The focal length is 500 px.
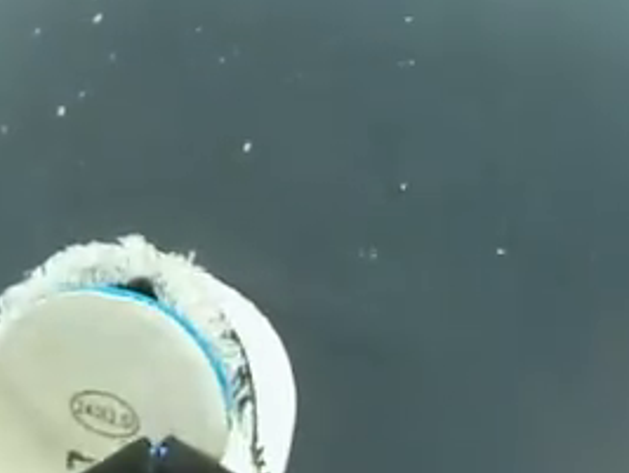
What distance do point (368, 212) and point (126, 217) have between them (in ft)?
0.250

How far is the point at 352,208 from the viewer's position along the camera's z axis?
0.151m

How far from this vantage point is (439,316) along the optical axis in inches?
5.64

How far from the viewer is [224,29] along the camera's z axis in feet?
0.549

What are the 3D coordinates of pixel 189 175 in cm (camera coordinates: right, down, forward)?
(-3.9, -2.0, 15.4)

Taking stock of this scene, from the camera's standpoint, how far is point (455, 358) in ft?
0.460

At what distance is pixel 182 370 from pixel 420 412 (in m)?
0.076

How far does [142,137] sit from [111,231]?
34 mm

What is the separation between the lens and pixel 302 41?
0.165m

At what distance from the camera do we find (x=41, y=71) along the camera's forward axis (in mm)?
166

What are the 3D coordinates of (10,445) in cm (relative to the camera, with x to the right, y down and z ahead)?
(-6.8, 5.0, 9.3)

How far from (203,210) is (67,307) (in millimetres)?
65

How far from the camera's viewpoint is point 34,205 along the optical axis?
153mm

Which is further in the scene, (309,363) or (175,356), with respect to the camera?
(309,363)

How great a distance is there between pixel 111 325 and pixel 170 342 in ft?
0.043

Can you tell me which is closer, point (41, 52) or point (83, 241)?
point (83, 241)

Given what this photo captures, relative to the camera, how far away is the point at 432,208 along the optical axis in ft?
0.494

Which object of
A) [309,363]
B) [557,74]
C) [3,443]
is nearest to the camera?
[3,443]

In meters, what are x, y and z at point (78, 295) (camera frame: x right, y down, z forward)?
(-0.048, 0.012, 0.093)

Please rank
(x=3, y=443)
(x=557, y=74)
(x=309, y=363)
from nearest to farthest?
1. (x=3, y=443)
2. (x=309, y=363)
3. (x=557, y=74)

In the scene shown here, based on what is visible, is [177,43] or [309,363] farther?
[177,43]

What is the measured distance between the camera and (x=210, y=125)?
0.519 feet

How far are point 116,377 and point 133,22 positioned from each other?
138 millimetres
